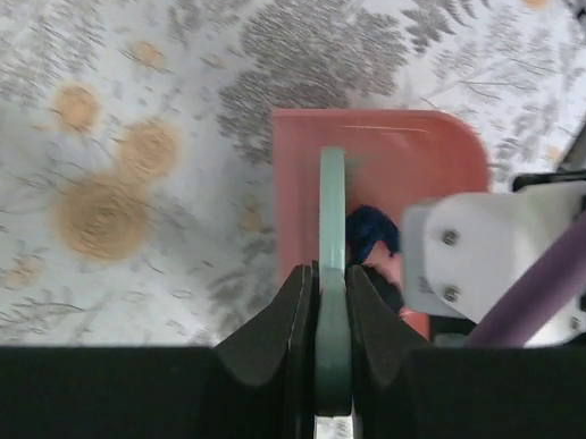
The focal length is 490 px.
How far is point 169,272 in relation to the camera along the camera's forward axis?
0.896 ft

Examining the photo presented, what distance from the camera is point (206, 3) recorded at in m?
0.27

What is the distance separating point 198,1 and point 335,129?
0.10 m

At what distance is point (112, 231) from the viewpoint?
0.26 metres

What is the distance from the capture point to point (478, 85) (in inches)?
13.96

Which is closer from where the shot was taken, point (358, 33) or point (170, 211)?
point (170, 211)

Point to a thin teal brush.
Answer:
[331, 205]

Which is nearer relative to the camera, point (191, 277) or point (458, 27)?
point (191, 277)

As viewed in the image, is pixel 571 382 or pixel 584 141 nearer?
pixel 571 382

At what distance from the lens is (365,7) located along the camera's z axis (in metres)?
0.31

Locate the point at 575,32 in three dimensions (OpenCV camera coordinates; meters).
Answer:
(0.244, -0.162, 0.395)

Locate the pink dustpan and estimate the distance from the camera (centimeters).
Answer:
(421, 160), 29.9 centimeters

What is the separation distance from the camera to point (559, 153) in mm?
396

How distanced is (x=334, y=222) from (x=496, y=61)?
0.30m

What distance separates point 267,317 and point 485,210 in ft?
0.29

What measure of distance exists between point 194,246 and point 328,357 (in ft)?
0.63

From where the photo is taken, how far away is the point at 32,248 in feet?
0.81

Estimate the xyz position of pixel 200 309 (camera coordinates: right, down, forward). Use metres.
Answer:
(-0.051, 0.050, 0.280)

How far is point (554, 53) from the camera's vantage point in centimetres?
38.6
